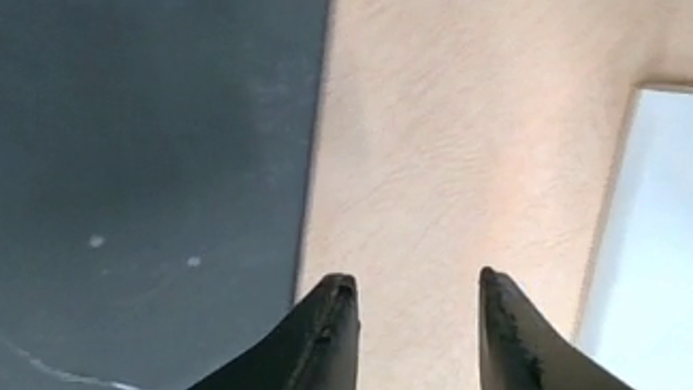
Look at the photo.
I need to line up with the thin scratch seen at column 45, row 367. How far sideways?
2.8 inches left.

